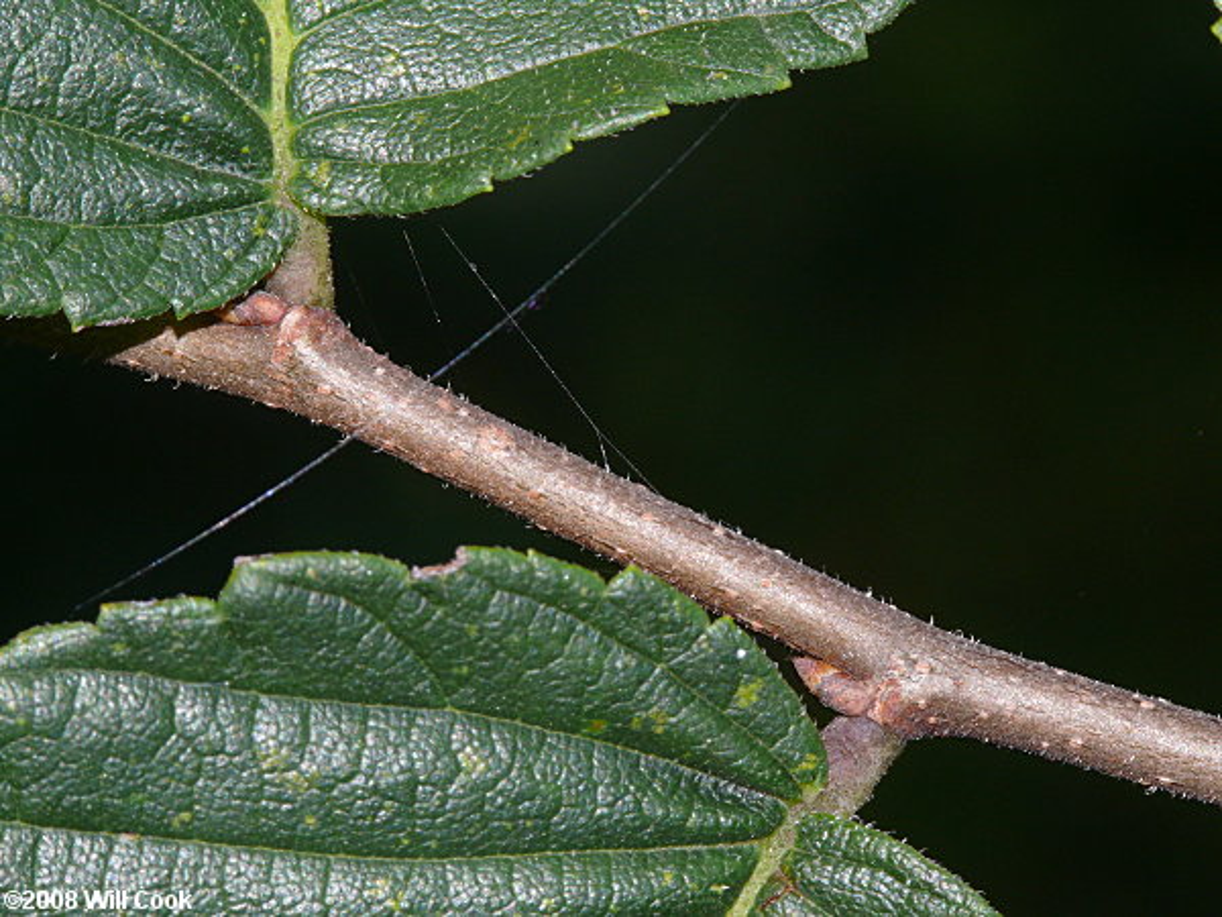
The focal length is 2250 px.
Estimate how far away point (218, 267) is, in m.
0.049
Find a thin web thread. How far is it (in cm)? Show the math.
Position in the image: (445, 369)
Endpoints: (72, 608), (732, 106)
Span in pixels = √((732 - 72)² + (608 - 106)²) = 829 px
Actual span ≈ 2.2 cm
Depth = focal length · actual span / span in pixels = 2250 · 2.2 / 829 = 6.0 cm
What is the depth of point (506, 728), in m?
0.048
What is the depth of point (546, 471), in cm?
5.0
